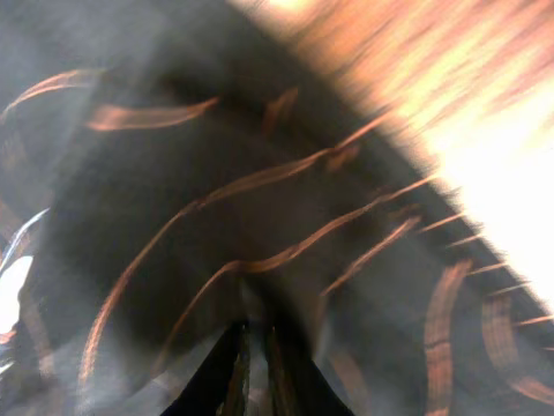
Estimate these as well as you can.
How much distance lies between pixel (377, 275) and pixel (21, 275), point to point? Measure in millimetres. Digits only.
92

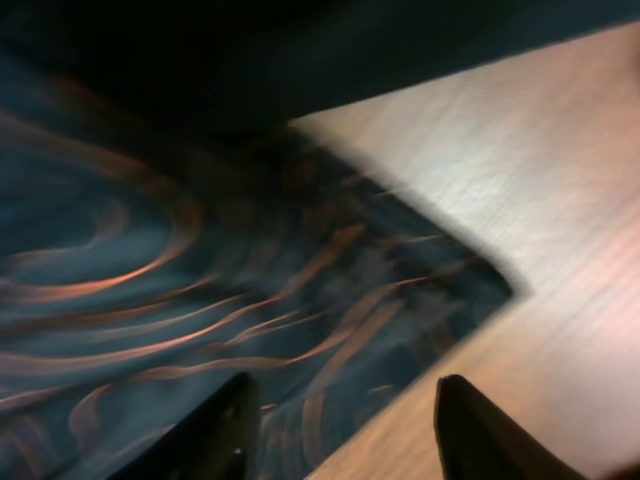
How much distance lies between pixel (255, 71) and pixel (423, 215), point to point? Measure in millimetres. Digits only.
74

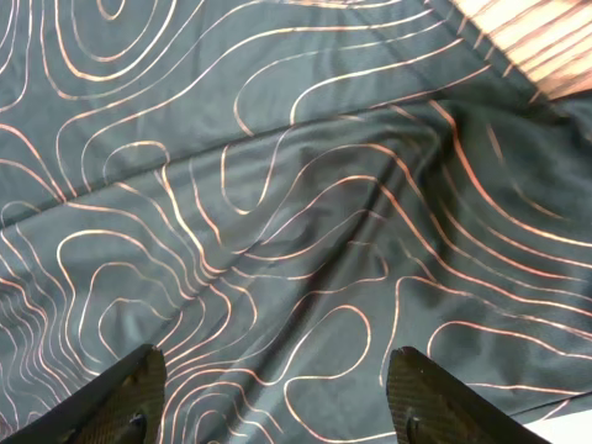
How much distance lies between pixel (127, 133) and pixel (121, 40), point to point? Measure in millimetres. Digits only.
45

